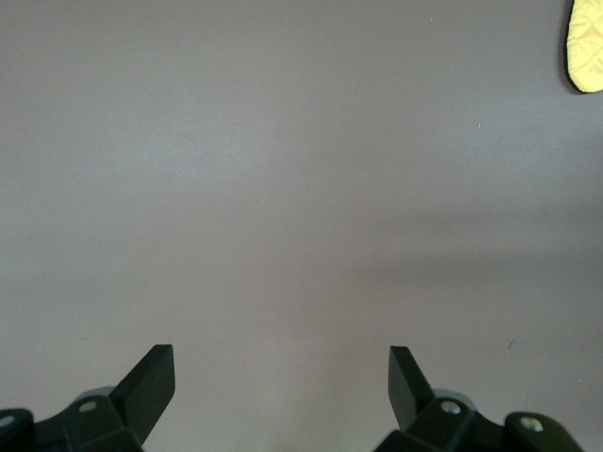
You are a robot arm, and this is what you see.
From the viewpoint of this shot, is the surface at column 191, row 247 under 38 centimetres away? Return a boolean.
false
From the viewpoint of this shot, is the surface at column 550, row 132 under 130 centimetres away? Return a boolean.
true
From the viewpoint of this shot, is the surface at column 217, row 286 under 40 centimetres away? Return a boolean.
false
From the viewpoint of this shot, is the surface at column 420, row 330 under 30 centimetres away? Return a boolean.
false
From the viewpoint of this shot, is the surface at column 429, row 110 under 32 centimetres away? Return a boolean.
false
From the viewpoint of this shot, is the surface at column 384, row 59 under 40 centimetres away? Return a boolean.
false
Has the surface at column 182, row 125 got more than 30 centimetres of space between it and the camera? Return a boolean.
true
